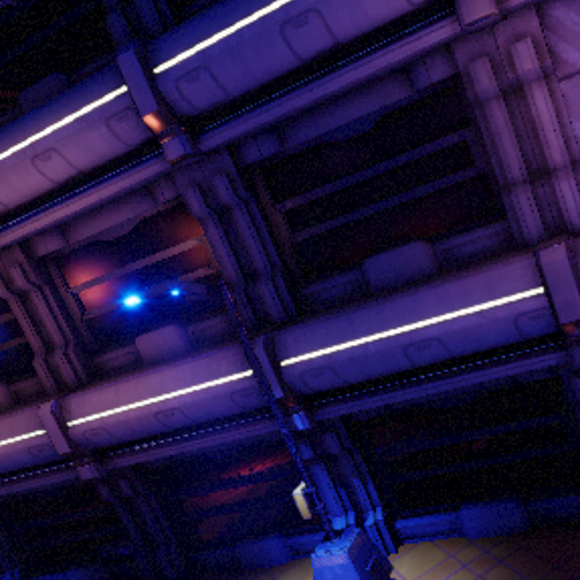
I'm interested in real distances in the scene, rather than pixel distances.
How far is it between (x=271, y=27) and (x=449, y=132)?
288 centimetres

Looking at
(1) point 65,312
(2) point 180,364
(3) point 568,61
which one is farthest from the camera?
(1) point 65,312

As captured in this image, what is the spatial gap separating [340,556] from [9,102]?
10.1 m

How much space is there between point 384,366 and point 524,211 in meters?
3.07

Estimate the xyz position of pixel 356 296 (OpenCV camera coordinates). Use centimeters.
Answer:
(116, 12, 1062)

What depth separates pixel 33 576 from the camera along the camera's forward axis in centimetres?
1675

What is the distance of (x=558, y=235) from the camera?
8.53 m

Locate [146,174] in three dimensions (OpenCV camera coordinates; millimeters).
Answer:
(-2184, -1802, 10920)

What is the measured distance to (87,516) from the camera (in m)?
15.5

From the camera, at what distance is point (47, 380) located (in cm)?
1378

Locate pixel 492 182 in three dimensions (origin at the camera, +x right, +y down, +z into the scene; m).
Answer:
(3.02, -1.57, 9.29)

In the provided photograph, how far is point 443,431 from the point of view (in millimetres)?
10870

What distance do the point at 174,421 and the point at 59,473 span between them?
144 inches

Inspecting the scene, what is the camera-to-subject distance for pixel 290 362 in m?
10.4

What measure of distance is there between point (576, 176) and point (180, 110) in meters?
5.81

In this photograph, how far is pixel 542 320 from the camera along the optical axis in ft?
27.5

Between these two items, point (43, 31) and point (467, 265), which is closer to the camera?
point (467, 265)

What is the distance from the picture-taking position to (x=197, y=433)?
1218 cm

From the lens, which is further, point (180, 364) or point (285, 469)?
point (285, 469)

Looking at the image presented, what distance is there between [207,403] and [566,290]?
6.26m

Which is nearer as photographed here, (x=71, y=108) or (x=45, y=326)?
(x=71, y=108)

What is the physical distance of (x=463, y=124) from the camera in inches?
369

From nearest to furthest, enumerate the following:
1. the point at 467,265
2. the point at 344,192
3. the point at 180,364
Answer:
the point at 467,265 < the point at 344,192 < the point at 180,364
